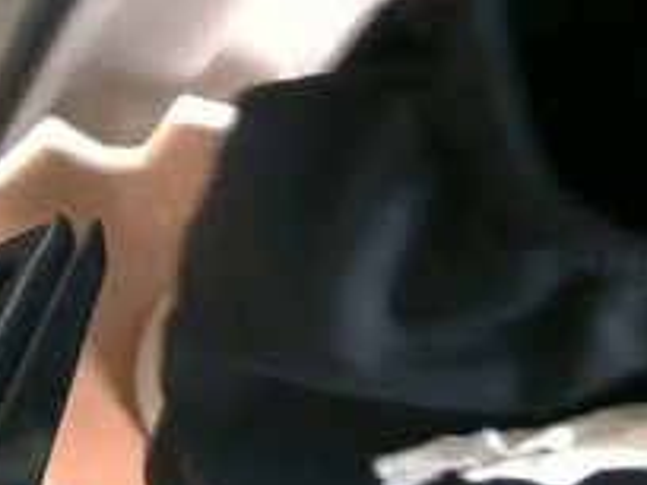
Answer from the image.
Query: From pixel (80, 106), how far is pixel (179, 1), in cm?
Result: Best guess: 21.2cm.
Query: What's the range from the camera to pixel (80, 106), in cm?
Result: Estimated at 121.2cm.
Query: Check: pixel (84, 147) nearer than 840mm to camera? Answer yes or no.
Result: No.
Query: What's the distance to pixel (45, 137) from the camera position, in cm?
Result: Approximately 126.6cm.
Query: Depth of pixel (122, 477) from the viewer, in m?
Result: About 1.173m from the camera.
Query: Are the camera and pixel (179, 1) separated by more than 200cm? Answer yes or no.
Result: No.
